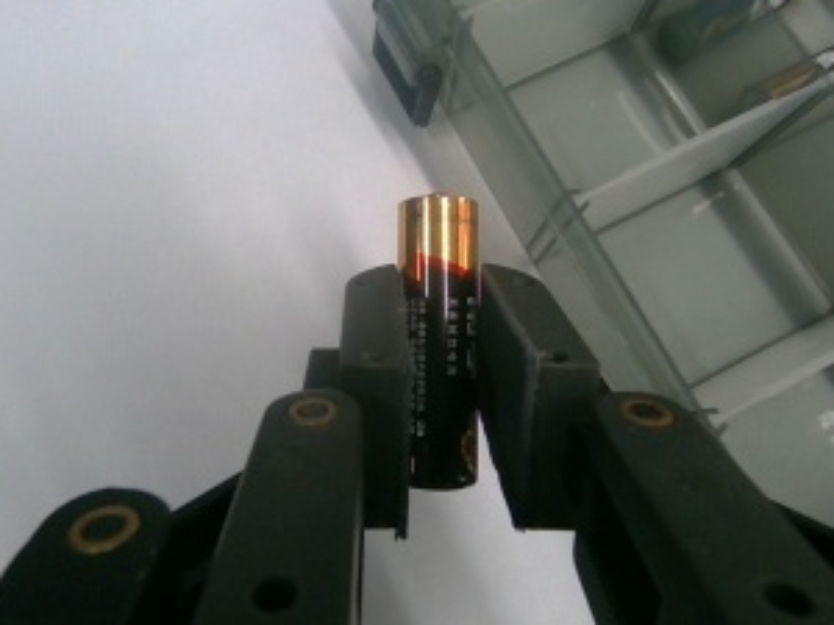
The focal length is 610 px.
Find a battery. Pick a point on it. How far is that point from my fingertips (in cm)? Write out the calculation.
Where the fingertips would meet: at (430, 326), depth ~ 11.2 cm
Battery: at (437, 215), depth ~ 8.9 cm
Forward = object depth - fingertip depth = 8.9 - 11.2 = -2.3 cm
Right of the fingertips ~ -0.1 cm
Down from the fingertips ~ -1.8 cm
Straight-line distance = sqrt(forward**2 + right**2 + down**2) = sqrt((-2.3)**2 + (-0.1)**2 + (-1.8)**2) = 2.9 cm
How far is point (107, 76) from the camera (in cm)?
17.8
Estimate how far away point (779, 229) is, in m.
0.158
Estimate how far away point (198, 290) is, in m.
0.162
